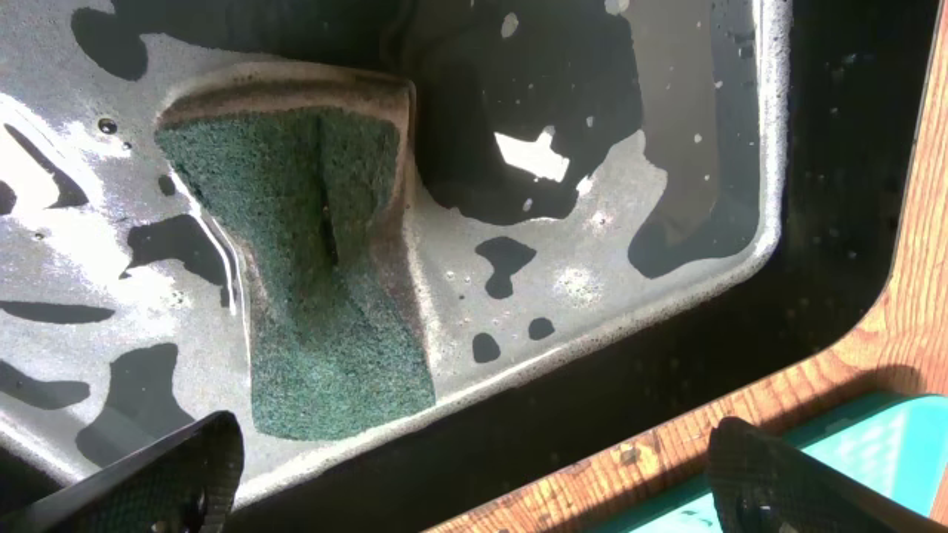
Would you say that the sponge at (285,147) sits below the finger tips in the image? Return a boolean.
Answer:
false
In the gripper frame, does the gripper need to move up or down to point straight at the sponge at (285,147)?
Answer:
up
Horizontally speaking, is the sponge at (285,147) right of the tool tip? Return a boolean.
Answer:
false
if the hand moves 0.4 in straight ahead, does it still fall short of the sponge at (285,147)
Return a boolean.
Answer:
true
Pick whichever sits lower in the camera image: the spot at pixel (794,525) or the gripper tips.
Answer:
the spot at pixel (794,525)
